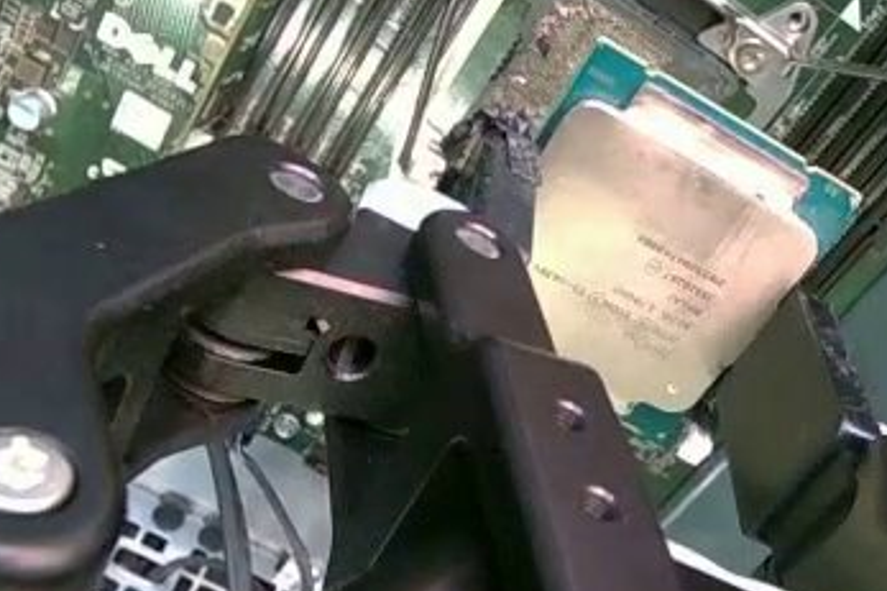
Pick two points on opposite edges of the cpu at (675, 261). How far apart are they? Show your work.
True span: about 4.1 cm
Edges: (541, 177), (766, 319)
Span in the image = sqrt((766 - 541)^2 + (319 - 177)^2) = 266 px
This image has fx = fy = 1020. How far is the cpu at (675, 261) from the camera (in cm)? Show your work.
Depth = focal length * true span / span in the image = 1020 * 4.1 / 266 = 15.7 cm
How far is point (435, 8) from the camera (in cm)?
24.3
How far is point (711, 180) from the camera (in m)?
0.144
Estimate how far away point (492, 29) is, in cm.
24.6
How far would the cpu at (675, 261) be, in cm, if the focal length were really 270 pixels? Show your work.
Depth = focal length * true span / span in the image = 270 * 4.1 / 266 = 4.2 cm
